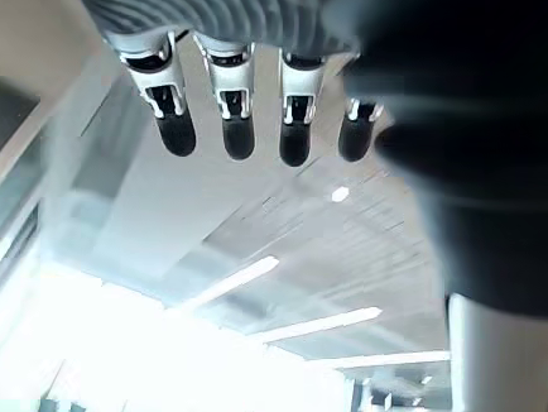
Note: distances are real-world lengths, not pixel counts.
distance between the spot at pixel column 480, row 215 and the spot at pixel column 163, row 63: 10.6 centimeters
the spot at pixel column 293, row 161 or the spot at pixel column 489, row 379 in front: The spot at pixel column 489, row 379
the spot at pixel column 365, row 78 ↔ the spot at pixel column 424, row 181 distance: 1.9 centimeters
